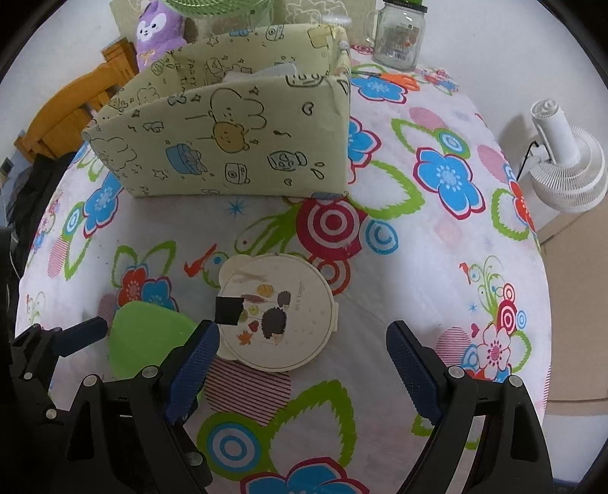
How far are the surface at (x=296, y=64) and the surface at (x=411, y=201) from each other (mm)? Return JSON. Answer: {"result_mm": 181}
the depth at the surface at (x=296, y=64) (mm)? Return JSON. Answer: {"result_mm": 179}
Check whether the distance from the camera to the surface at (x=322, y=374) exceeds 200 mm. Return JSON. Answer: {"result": false}
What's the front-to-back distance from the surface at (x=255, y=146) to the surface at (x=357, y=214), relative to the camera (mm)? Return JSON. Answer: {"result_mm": 48}
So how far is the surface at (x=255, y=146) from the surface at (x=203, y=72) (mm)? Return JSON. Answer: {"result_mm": 180}
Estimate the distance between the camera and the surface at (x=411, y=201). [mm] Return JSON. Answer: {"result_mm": 174}
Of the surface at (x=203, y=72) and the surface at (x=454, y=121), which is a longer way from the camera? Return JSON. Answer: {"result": "surface at (x=454, y=121)"}
